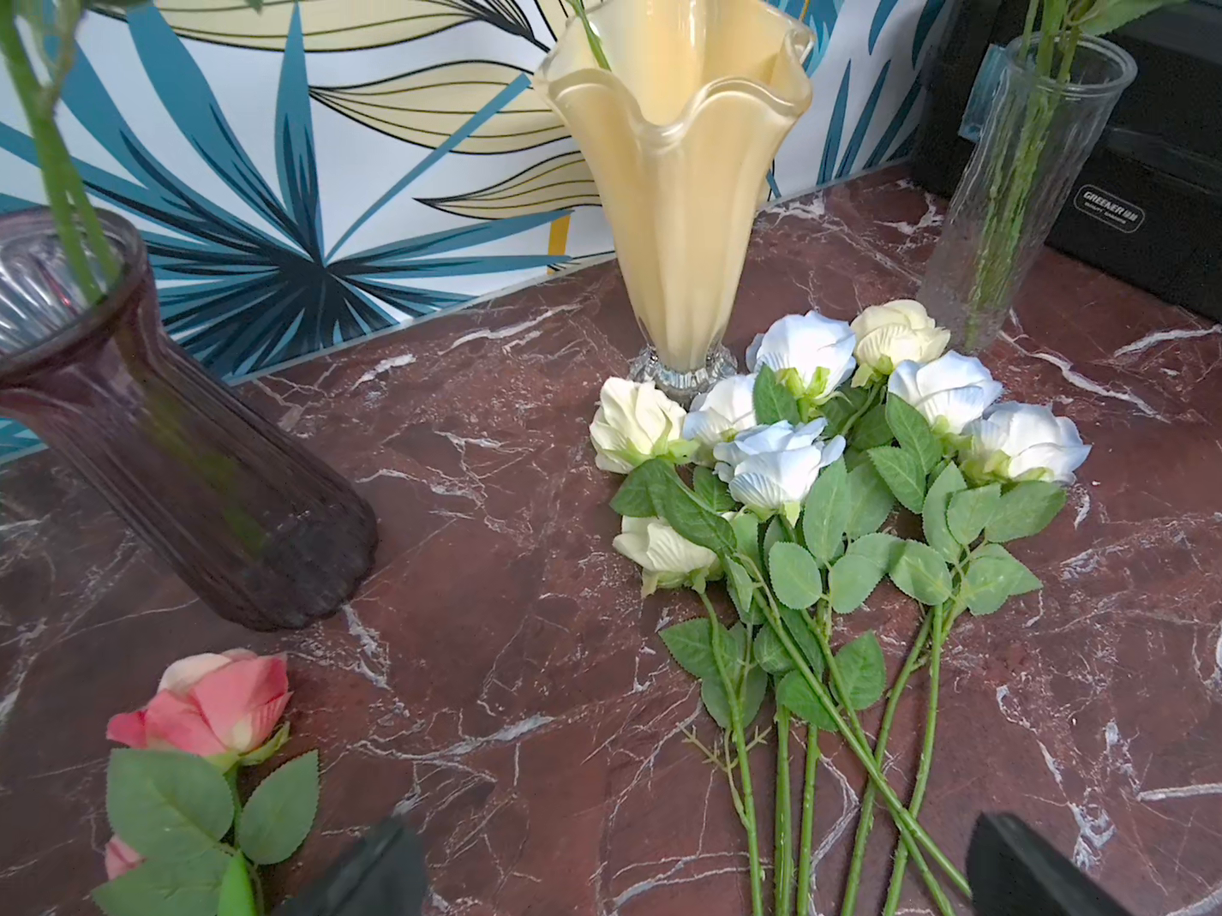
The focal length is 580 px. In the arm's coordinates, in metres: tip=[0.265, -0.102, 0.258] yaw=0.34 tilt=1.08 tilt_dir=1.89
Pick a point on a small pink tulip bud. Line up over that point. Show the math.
Small pink tulip bud: pixel (120, 859)
Where the gripper would land: (681, 910)
Error right in the picture: about -0.275 m
Error up in the picture: about 0.019 m
Picture right, in the arm's axes = (cos(yaw), sin(yaw)) = (cos(0.34), sin(0.34)) = (0.943, 0.333)
Picture up, in the arm's axes = (-sin(yaw), cos(yaw)) = (-0.333, 0.943)
Move = error right * picture right + error up * picture up = -0.275 * (0.943, 0.333) + 0.019 * (-0.333, 0.943) = (-0.266, -0.074) m
Goal = tip + move = (0.265, -0.102) + (-0.266, -0.074) = (-0.001, -0.176) m
Distance to move = sqrt((-0.266)^2 + (-0.074)^2) = 0.276 m
Lined up before moving (within 0.02 m)? 0.276 >= 0.02, so no
